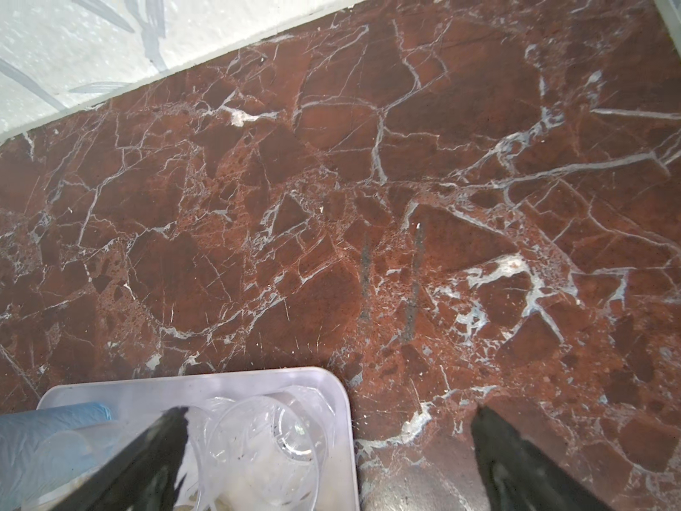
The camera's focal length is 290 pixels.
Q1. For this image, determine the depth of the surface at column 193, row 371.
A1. 308 mm.

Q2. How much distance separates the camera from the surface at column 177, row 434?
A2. 85 mm.

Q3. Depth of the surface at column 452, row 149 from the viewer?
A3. 298 mm.

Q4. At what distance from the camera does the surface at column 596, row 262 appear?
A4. 254 mm.

